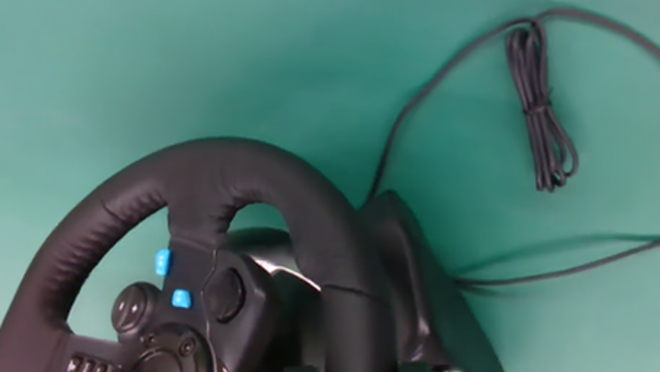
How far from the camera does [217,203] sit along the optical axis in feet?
1.177

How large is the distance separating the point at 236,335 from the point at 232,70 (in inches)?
8.15

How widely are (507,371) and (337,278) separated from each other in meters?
0.246

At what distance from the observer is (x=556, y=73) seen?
16.69 inches

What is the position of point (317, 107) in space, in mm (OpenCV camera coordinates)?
(-8, -55, 459)

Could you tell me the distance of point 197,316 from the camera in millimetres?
345

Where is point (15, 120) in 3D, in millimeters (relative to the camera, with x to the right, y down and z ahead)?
(-234, -48, 503)

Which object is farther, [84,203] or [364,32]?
[364,32]

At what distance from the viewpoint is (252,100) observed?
46.6 centimetres

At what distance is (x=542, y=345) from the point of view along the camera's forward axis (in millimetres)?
471

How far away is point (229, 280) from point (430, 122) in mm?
187

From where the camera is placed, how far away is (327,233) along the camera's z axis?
0.307 m

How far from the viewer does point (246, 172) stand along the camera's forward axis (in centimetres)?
34.6

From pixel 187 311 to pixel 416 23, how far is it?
234mm

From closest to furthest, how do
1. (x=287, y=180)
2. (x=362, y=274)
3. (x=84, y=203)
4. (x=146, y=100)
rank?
(x=362, y=274), (x=287, y=180), (x=84, y=203), (x=146, y=100)

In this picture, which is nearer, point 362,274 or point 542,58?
point 362,274

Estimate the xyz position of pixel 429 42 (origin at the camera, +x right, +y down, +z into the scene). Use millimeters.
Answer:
(66, -95, 434)

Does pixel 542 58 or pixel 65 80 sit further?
pixel 65 80

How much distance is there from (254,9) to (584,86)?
0.225 m

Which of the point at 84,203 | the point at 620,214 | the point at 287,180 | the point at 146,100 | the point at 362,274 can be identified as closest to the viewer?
the point at 362,274

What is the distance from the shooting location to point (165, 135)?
1.588ft

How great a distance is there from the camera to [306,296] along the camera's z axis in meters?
0.350

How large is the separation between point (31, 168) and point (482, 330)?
0.356m
